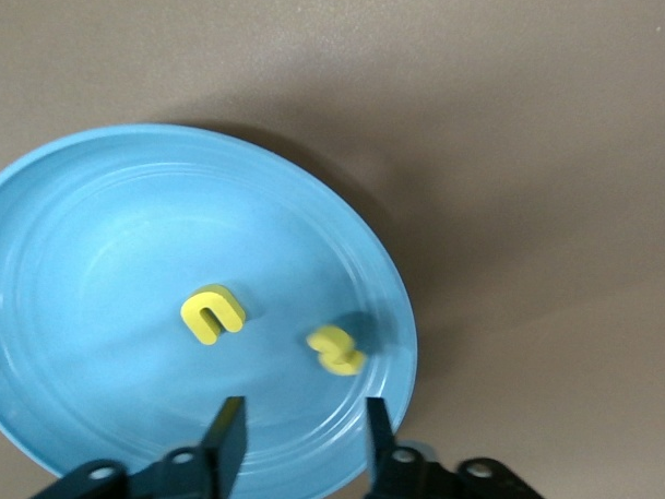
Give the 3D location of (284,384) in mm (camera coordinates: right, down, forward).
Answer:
(-23, 65, 201)

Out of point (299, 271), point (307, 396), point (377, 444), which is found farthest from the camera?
point (307, 396)

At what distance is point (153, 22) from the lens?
0.153 metres

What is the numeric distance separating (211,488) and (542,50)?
183 millimetres

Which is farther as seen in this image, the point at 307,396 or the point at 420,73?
the point at 307,396

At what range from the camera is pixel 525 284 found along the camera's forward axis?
0.190 m

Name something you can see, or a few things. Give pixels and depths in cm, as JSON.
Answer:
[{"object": "blue plate", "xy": [78, 222], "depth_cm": 17.2}]

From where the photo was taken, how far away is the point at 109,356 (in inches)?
7.74

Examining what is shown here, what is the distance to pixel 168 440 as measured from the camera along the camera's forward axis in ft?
0.702

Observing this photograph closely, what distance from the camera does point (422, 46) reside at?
156 millimetres

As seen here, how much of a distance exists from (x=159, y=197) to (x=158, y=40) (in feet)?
0.187

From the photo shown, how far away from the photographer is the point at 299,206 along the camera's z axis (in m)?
0.163

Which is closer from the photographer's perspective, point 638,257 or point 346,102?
point 346,102

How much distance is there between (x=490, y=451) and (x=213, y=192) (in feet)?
0.643

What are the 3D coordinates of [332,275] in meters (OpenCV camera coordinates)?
(0.000, 0.011, 0.179)

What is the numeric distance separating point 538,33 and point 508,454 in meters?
0.205

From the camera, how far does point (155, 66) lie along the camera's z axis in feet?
0.518

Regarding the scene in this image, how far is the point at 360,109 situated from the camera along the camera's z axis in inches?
6.44
